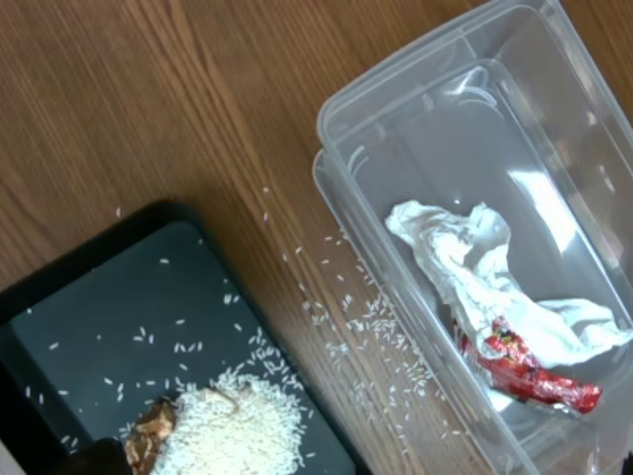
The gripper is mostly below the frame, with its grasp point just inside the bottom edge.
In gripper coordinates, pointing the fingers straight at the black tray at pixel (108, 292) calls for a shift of 200 mm left and 97 mm down.
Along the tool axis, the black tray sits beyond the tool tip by 266 mm.
